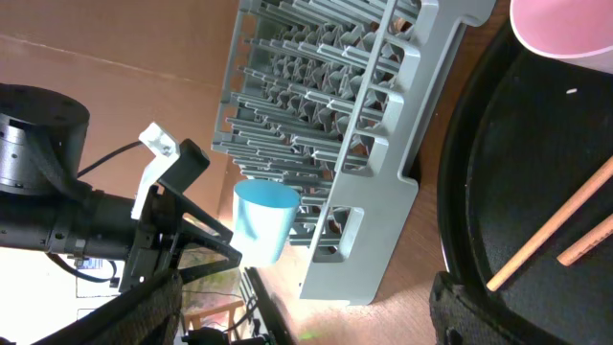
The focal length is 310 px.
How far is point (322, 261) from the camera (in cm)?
31.0
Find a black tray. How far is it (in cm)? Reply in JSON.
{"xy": [529, 140], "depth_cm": 23.5}
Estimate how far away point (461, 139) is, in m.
0.271
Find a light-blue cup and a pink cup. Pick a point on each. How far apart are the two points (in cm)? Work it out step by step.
Light-blue cup: pixel (266, 201), depth ≈ 30.4 cm
Pink cup: pixel (562, 28), depth ≈ 15.6 cm
Gap across the image ≈ 19.6 cm
Depth gap = 30.4 - 15.6 = 14.8 cm
Distance = sqrt(gap across the image^2 + depth gap^2) = sqrt(19.6^2 + 14.8^2) = 24.6 cm
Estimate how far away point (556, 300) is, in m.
0.212
